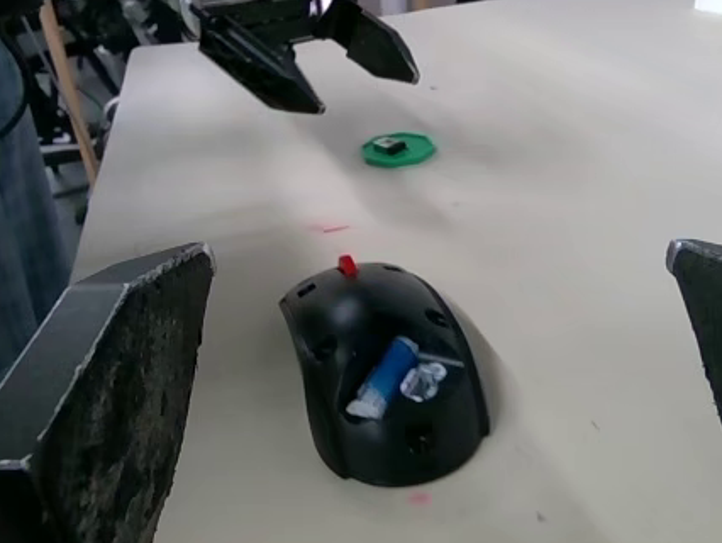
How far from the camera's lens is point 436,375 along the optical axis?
218mm

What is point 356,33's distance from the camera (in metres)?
0.369

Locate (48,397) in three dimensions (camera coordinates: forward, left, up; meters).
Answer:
(0.061, 0.028, -0.011)

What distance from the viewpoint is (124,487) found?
0.235ft

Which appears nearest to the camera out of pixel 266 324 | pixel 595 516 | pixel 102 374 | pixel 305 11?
pixel 102 374

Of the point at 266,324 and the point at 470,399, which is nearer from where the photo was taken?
the point at 470,399

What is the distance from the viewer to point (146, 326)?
77 millimetres

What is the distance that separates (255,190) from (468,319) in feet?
0.593

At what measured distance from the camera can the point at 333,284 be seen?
261 millimetres

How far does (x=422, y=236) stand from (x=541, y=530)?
17.3 cm

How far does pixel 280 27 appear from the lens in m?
0.355

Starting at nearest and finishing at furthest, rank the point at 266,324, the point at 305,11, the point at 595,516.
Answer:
the point at 595,516 < the point at 266,324 < the point at 305,11

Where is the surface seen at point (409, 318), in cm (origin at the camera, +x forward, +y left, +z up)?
(23.6, -1.7, -1.5)

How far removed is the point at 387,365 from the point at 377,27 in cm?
21.4

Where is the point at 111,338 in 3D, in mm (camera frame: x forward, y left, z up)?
(69, 25, -7)

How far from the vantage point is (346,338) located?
0.233 metres

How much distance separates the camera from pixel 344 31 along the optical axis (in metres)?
0.374

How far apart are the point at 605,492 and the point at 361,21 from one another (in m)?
0.272

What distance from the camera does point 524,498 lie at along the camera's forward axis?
0.207m

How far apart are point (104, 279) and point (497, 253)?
26.0 centimetres

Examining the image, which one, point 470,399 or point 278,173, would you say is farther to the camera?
point 278,173

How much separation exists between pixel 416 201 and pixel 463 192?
28 millimetres

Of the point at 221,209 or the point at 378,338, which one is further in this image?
the point at 221,209
